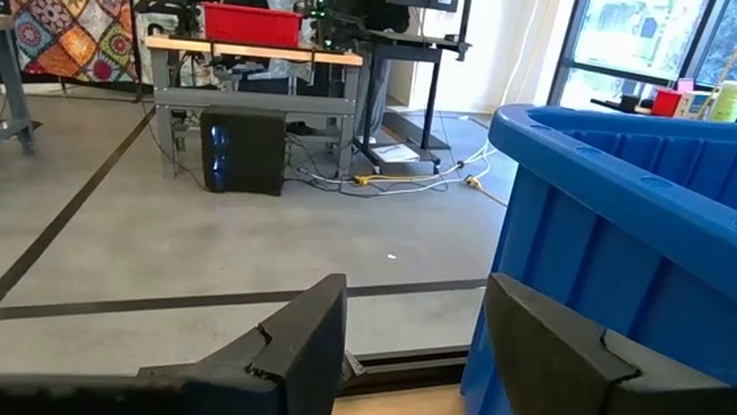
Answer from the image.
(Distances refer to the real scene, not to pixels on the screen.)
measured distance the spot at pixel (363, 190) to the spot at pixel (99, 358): 1.89 metres.
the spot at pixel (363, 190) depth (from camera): 2.97 metres.
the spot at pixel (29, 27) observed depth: 4.43 metres.
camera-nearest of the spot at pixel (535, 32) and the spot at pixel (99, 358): The spot at pixel (99, 358).
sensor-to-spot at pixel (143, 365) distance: 1.40 metres.
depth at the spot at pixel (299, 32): 2.71 metres.
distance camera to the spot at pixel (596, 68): 4.45 metres.
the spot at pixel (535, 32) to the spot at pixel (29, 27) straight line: 5.41 metres.
